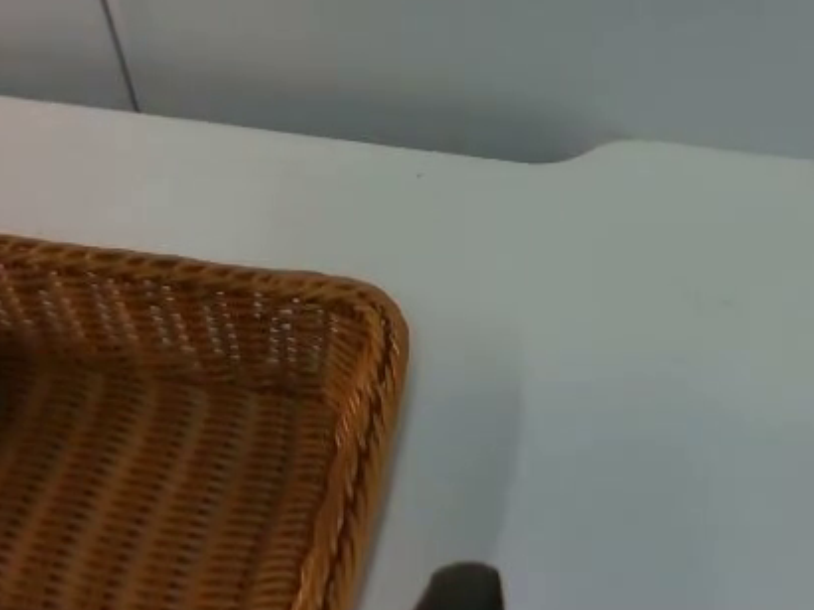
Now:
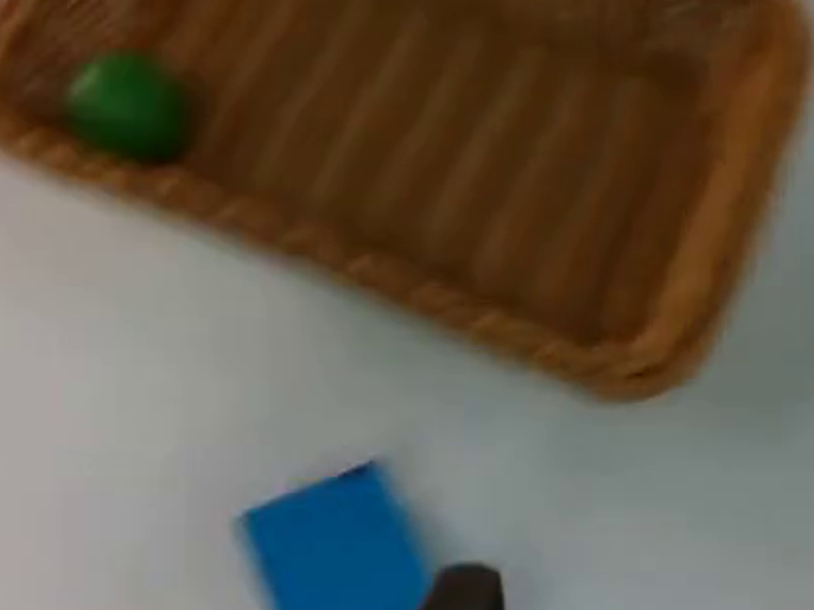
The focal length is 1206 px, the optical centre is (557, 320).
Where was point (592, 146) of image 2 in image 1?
[226, 467]
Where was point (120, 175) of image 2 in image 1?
out of view
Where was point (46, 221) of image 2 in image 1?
out of view
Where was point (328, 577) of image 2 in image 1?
out of view
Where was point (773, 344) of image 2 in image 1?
out of view
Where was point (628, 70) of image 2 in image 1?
[252, 389]
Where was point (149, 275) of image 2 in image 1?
out of view
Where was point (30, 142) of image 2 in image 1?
out of view
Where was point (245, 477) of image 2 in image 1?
out of view
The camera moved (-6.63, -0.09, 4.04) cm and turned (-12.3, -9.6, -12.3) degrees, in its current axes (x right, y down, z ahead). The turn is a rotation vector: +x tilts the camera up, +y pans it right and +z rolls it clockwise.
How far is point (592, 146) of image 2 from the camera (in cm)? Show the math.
Same point in image 1: (226, 467)
Lens distortion: small
Corrected for the turn = (226, 467) rotated by (12.3, 9.6, 12.3) degrees = (439, 157)
Parallax in x = 439 - 592 = -153 px
Pixels from centre = 439 - 557 = -118 px
Depth = (focal length × move right - pixels from centre × move ahead) / parallax = (1206 × (-6.63) - (-118) × 4.04) / (-153) = (-7995.78 - (-476.72)) / (-153) = -7519.06 / (-153) = 49.1 cm
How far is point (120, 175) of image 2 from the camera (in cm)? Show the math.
Same point in image 1: out of view, so can't triangulate
Depth by eye ≈ 43.4 cm
